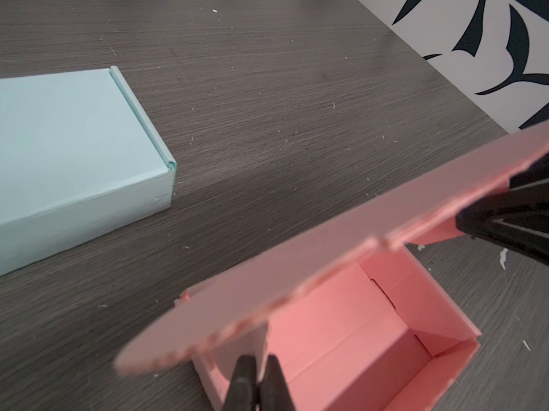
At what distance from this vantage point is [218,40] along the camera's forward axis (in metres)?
0.38

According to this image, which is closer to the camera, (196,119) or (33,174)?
(33,174)

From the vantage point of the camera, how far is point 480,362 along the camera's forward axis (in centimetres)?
25.2

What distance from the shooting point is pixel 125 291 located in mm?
181

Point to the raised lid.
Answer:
(325, 245)

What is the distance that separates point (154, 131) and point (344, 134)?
231 millimetres

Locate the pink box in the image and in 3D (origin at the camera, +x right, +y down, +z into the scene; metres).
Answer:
[348, 365], at (0.050, 0.102, 0.208)

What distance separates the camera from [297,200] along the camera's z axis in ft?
0.90

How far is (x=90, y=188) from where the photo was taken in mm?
165

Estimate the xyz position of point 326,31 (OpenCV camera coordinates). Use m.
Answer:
(0.085, -0.275, 0.508)

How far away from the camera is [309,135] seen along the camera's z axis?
33.4 cm

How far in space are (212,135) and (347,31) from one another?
394 mm

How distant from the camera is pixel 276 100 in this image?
0.35 meters

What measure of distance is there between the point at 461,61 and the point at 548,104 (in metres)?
0.16

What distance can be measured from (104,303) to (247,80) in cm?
27.1

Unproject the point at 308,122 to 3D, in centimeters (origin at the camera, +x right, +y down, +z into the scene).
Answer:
(3.9, -9.0, 34.8)

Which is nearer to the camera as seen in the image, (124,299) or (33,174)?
(33,174)

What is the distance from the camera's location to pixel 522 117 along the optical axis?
1.856ft

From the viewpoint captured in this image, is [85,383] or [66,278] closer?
[85,383]
